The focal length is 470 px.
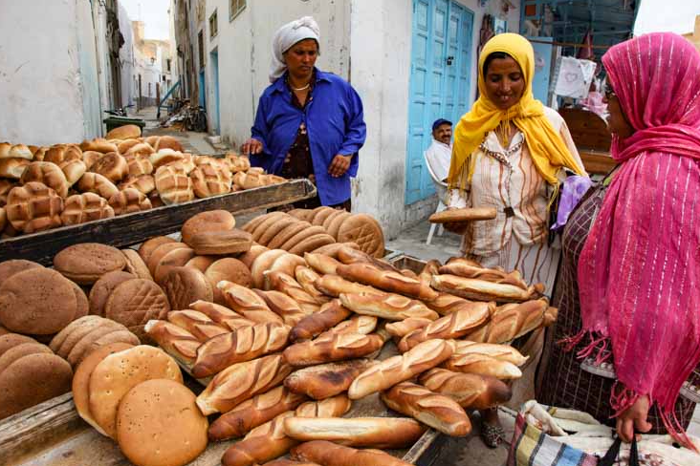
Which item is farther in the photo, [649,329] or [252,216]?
[252,216]

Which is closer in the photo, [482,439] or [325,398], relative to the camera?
[325,398]

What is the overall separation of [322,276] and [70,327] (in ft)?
2.69

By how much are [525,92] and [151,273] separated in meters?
2.14

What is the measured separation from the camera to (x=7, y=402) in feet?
3.86

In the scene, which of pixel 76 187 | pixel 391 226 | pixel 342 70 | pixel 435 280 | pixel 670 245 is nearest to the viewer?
pixel 670 245

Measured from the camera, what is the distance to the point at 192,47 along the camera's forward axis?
2090 cm

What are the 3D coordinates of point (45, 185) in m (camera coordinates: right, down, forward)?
(-1.33, -0.21, 2.01)

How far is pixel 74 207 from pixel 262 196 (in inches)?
40.9

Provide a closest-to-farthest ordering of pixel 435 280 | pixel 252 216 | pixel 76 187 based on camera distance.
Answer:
pixel 435 280 < pixel 76 187 < pixel 252 216

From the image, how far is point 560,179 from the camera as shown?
2654mm

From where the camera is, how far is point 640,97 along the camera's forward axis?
1.57 m

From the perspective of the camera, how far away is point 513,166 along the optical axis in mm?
2623

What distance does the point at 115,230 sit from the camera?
2019mm

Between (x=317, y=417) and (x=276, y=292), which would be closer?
(x=317, y=417)

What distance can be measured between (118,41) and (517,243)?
885 inches

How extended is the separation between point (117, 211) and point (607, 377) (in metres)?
2.10

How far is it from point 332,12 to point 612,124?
15.6 feet

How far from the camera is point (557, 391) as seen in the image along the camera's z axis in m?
1.80

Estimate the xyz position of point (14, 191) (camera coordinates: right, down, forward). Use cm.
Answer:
(-138, -17, 189)

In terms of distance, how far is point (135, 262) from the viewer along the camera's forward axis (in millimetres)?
1799

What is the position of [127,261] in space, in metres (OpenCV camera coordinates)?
(-0.85, 0.11, 1.77)

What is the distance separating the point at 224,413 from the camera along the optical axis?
3.76 feet
